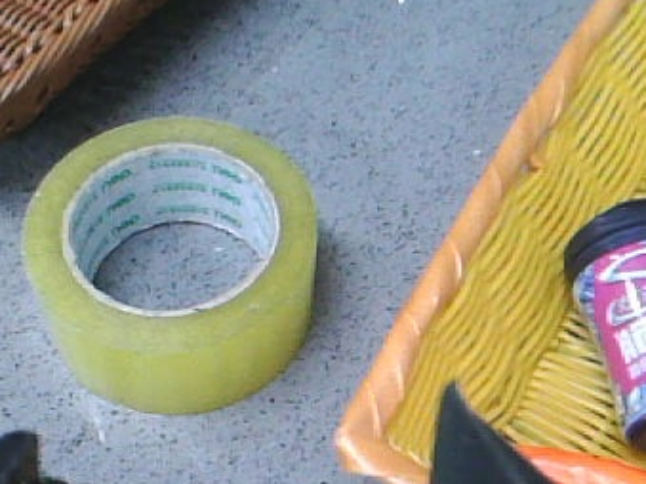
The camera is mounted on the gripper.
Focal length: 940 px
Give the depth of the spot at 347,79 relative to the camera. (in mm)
466
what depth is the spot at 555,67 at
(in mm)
386
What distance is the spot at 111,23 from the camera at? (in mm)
420
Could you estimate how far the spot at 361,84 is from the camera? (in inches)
18.3
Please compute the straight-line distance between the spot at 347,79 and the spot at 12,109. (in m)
0.164
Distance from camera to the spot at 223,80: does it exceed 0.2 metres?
yes
